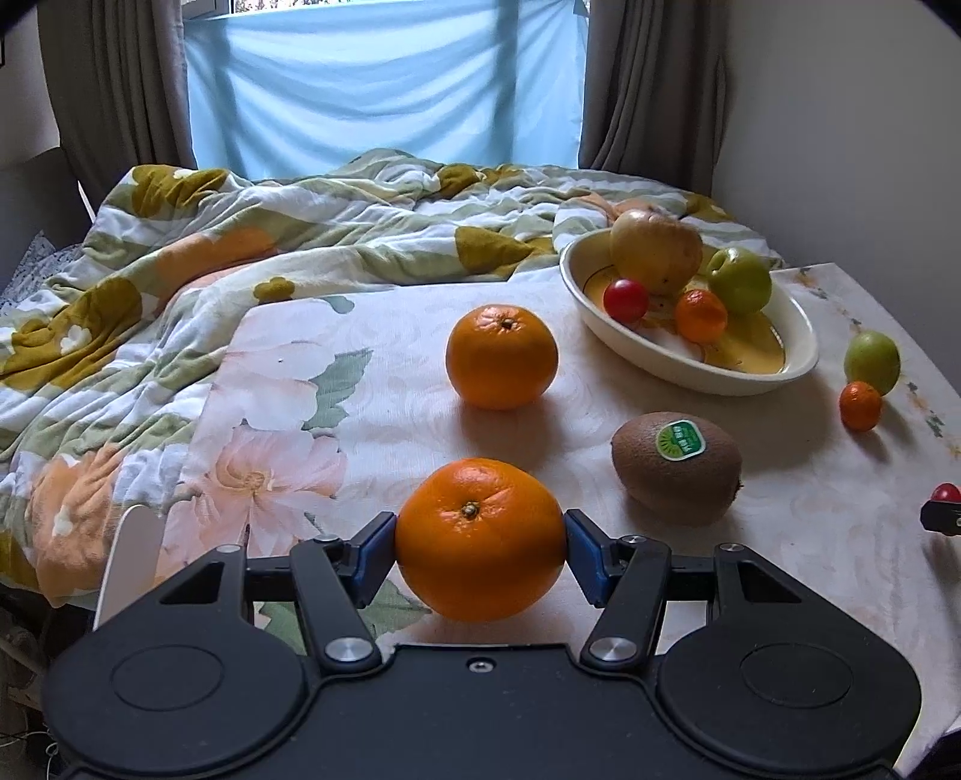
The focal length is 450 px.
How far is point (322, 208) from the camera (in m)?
0.765
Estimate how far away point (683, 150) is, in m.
1.194
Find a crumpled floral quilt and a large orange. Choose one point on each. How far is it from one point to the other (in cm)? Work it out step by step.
Crumpled floral quilt: pixel (241, 252), depth ≈ 68.9 cm
Large orange: pixel (481, 534), depth ≈ 12.3 cm
Gap across the image ≈ 54.8 cm
Depth gap = 68.9 − 12.3 = 56.6 cm
Distance = √(gap across the image² + depth gap²) = √(54.8² + 56.6²) = 78.8 cm
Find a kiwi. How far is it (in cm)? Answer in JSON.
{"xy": [676, 465], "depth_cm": 17.1}
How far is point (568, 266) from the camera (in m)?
0.286
